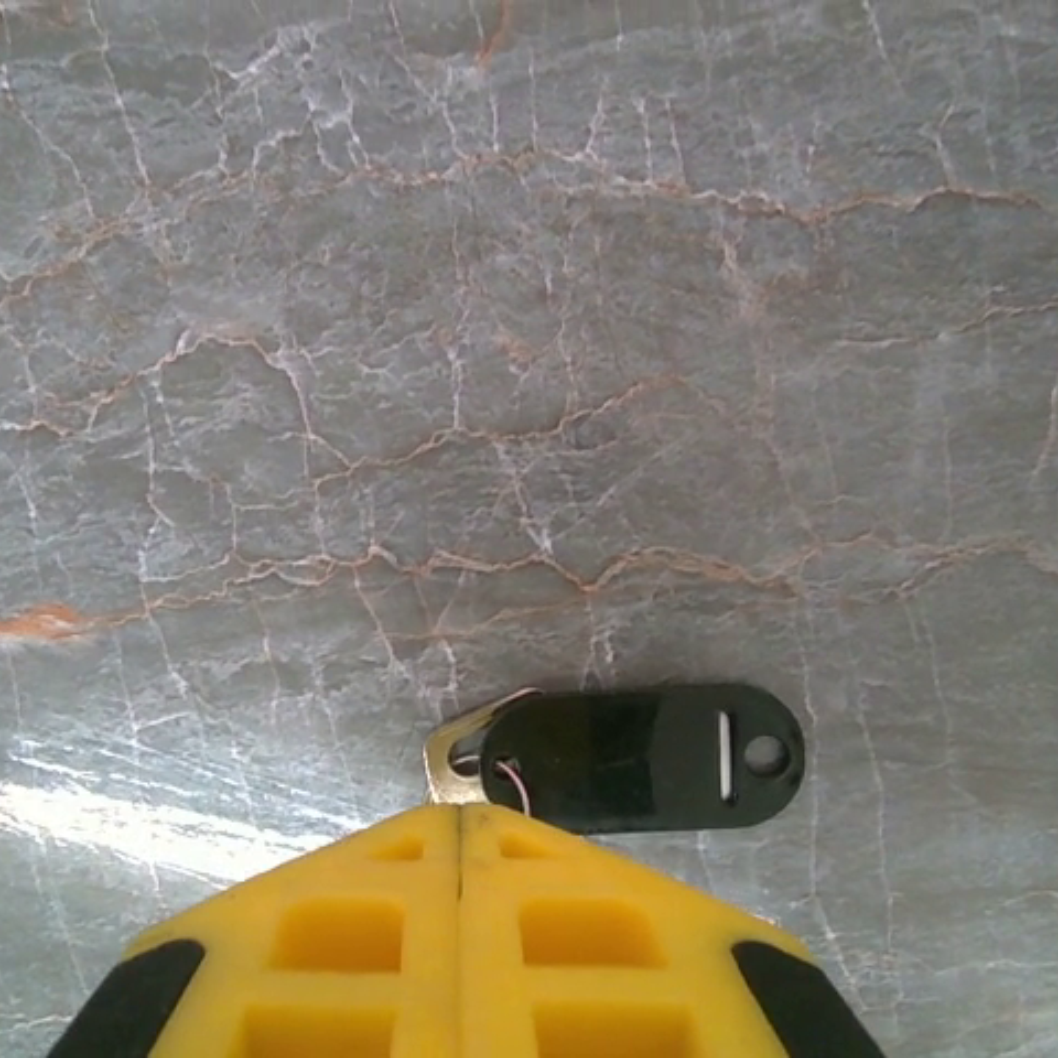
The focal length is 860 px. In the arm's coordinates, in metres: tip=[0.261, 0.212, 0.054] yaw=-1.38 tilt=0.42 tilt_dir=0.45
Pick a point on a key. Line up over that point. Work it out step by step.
Key: pixel (457, 754)
Where the gripper would land: (496, 742)
Offset right in the picture ≈ -0.007 m
Offset up in the picture ≈ -0.003 m
Picture right, in the arm's axes = (cos(yaw), sin(yaw)) = (cos(-1.38), sin(-1.38)) = (0.190, -0.982)
Picture up, in the arm's axes = (-sin(yaw), cos(yaw)) = (0.982, 0.190)
Move = offset right * picture right + offset up * picture up = -0.007 * (0.190, -0.982) + (-0.003) * (0.982, 0.190) = (-0.004, 0.006) m
New position = tip + move = (0.261, 0.212) + (-0.004, 0.006) = (0.257, 0.218) m
Length of the move = sqrt((-0.004)^2 + 0.006^2) = 0.007 m
Lined up already (within 0.02 m)? 0.007 < 0.02, so yes
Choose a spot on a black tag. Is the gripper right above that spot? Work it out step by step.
Black tag: pixel (655, 757)
Where the gripper would land: (496, 742)
Offset right in the picture ≈ 0.024 m
Offset up in the picture ≈ -0.003 m
Picture right, in the arm's axes = (cos(yaw), sin(yaw)) = (cos(-1.38), sin(-1.38)) = (0.190, -0.982)
Picture up, in the arm's axes = (-sin(yaw), cos(yaw)) = (0.982, 0.190)
Move = offset right * picture right + offset up * picture up = 0.024 * (0.190, -0.982) + (-0.003) * (0.982, 0.190) = (0.002, -0.024) m
New position = tip + move = (0.261, 0.212) + (0.002, -0.024) = (0.263, 0.188) m
Length of the move = sqrt(0.002^2 + (-0.024)^2) = 0.024 m
Lined up (within 0.02 m)? 0.024 >= 0.02, so no
